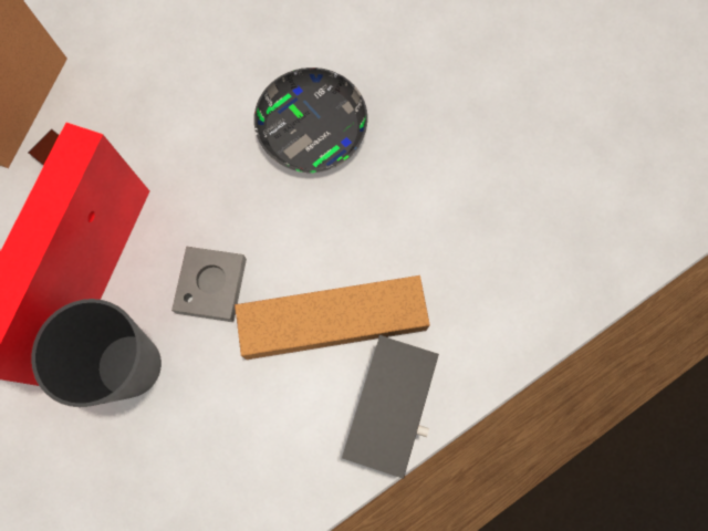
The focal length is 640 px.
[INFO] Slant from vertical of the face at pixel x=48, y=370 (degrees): 8
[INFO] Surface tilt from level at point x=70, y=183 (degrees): 0
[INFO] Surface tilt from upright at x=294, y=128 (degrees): 90
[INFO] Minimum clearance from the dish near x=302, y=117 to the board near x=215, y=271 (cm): 9.5
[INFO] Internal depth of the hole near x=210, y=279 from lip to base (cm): 0.9
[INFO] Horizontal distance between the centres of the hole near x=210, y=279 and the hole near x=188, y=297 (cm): 2.7
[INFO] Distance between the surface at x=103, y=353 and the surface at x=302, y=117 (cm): 30.0
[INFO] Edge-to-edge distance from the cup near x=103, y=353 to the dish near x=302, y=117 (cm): 20.2
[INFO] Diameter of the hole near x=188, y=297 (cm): 0.9
